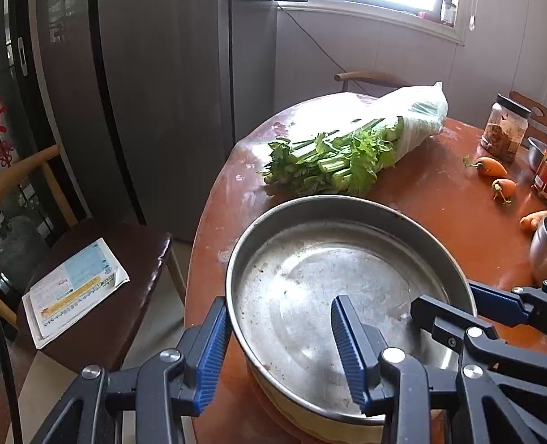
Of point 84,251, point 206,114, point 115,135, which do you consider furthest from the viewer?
point 115,135

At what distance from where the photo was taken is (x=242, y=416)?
0.14m

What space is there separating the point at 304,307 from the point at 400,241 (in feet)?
0.27

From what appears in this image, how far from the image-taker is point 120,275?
575mm

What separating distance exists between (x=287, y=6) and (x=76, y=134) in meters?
1.12

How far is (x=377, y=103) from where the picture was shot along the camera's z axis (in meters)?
0.42

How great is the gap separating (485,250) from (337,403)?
0.26 meters

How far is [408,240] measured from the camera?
166 millimetres

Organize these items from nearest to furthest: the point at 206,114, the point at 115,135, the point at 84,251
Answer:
the point at 84,251, the point at 206,114, the point at 115,135

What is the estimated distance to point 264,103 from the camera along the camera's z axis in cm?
116.4

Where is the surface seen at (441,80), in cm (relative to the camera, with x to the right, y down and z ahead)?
(81.6, -71.1, 104.0)

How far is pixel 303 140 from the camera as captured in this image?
0.962 feet

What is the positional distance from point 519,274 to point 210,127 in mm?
838

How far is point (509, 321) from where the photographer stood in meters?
0.10

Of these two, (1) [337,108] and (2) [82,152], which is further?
(2) [82,152]

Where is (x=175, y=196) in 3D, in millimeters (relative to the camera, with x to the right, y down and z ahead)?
(-393, -102, 1055)

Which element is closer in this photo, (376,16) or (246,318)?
(246,318)

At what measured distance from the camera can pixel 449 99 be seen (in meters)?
1.08

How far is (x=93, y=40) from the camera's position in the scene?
2.112 feet

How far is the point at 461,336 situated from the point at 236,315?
0.10 m

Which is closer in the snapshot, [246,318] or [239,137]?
[246,318]

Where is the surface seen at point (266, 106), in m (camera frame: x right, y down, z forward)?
(-0.037, -0.533, 1.186)

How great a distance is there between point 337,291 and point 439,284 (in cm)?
6.9
